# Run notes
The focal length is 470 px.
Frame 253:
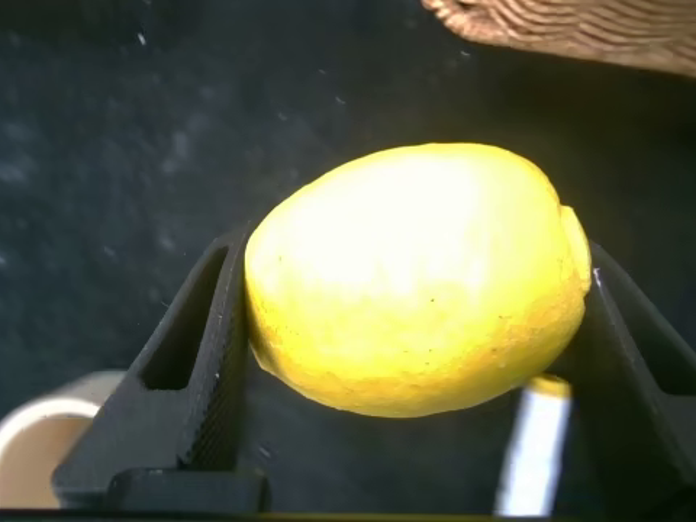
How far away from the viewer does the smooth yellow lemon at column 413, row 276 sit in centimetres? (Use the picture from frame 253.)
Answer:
8.2 centimeters.
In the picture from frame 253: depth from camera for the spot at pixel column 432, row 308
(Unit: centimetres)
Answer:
8.1 centimeters.
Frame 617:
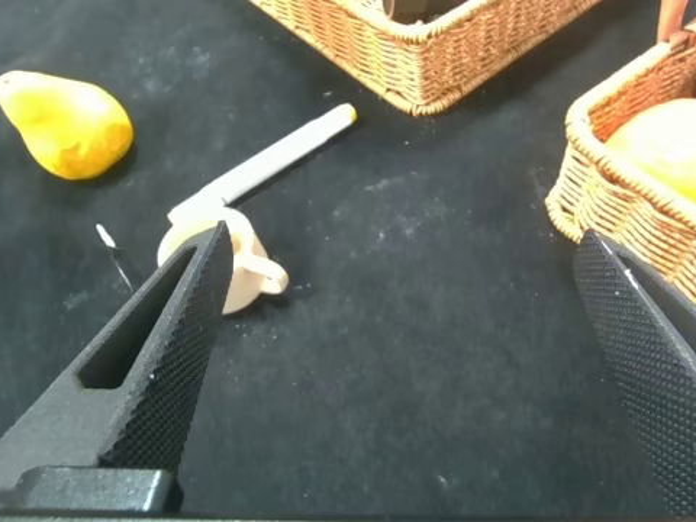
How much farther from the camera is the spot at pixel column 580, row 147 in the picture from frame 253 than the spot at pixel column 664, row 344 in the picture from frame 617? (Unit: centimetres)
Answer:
9.0 centimeters.
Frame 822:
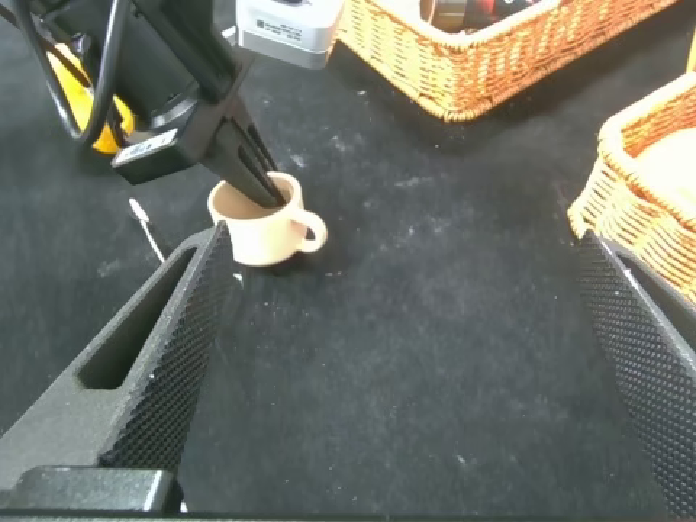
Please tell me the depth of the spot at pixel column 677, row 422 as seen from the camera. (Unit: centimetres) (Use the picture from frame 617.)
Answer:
7.8 centimeters.
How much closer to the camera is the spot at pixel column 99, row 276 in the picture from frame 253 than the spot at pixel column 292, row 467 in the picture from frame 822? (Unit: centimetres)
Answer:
5.0 centimeters.
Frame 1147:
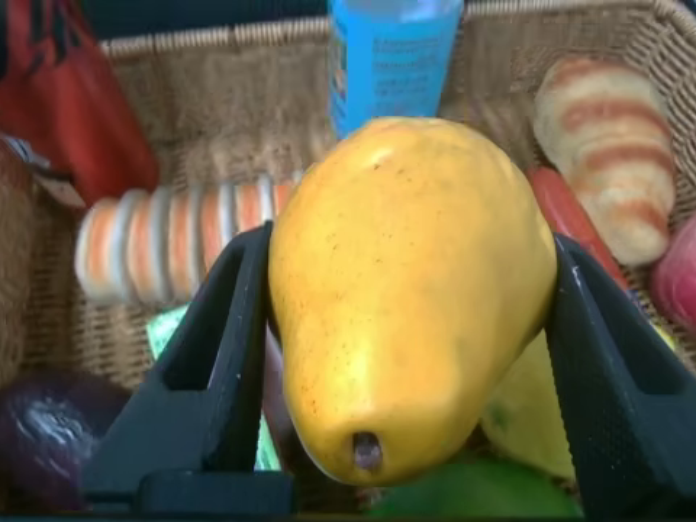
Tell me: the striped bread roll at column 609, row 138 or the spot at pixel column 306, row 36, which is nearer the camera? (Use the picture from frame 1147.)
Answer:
The striped bread roll at column 609, row 138.
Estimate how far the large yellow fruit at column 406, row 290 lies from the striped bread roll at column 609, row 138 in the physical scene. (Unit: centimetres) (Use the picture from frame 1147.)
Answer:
20.1 centimeters.
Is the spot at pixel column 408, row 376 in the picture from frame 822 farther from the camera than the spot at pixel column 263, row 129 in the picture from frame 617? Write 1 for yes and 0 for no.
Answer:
0
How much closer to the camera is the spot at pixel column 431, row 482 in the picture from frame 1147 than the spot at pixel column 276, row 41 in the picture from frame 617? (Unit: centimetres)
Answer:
28.3 centimeters.
